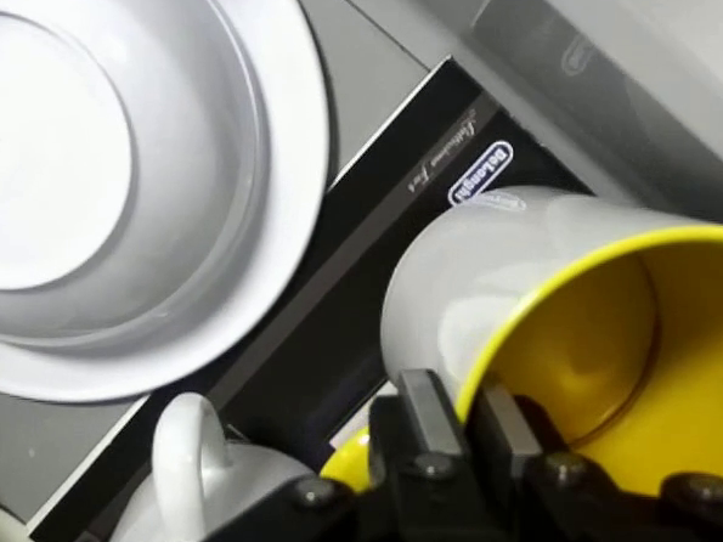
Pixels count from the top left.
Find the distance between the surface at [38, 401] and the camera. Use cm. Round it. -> 26cm or so.
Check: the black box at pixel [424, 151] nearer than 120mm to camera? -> no
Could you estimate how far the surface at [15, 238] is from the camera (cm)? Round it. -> Approximately 21cm.
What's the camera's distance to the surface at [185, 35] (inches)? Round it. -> 9in, roughly.
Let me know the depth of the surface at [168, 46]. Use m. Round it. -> The camera is 0.21m from the surface at [168, 46].
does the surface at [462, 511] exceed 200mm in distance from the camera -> no
